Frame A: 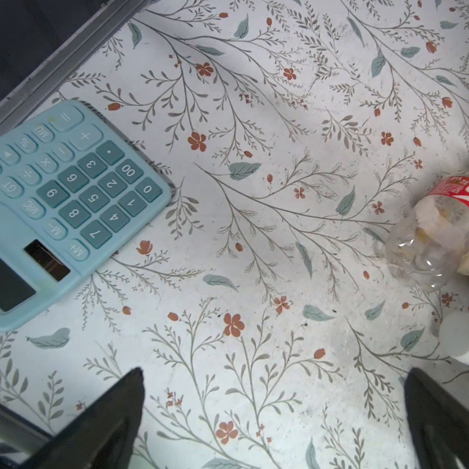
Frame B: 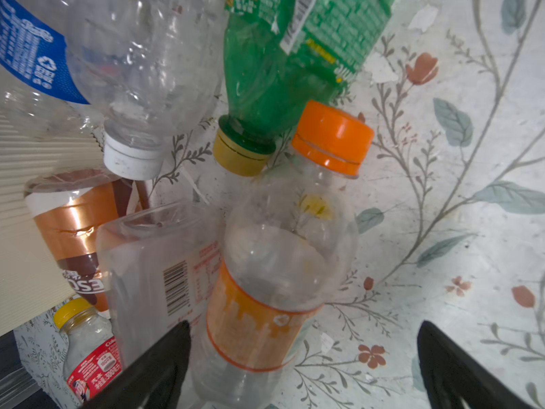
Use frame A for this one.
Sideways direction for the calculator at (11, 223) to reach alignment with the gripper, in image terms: right.
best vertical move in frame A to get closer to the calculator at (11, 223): up
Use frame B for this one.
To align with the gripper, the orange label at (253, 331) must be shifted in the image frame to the right.
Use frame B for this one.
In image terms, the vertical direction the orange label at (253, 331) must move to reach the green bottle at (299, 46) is up.
